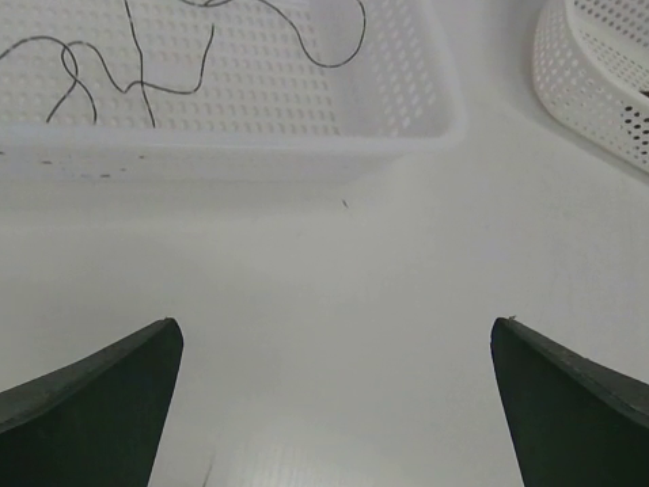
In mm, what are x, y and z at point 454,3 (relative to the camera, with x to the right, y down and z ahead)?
(141, -264, 598)

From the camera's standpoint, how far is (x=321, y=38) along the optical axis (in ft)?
1.606

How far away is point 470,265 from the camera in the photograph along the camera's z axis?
17.65 inches

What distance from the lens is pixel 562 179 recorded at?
0.535 m

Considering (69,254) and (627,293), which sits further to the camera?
(627,293)

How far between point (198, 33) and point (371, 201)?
7.77 inches

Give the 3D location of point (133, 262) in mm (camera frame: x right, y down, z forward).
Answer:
(-128, 13, 355)

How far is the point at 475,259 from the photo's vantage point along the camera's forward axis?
45.3cm

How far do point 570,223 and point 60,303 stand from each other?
1.457 feet

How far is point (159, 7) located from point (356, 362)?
326 mm

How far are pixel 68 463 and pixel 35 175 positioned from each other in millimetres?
301

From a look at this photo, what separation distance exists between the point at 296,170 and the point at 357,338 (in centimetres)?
13.1

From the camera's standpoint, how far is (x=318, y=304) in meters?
0.386

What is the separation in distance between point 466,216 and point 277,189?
170 millimetres

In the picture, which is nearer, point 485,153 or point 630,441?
point 630,441

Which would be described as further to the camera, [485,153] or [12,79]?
[485,153]

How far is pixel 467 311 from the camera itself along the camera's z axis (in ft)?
1.404

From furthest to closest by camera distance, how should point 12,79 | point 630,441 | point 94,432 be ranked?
point 12,79, point 94,432, point 630,441

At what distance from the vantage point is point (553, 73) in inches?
20.99

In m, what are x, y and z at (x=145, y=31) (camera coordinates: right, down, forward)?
(-0.142, -0.166, 0.430)

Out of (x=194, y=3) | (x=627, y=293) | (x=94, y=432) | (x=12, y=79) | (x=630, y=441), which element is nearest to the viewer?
(x=630, y=441)

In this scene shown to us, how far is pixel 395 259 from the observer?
0.425m

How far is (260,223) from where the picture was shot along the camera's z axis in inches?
15.70
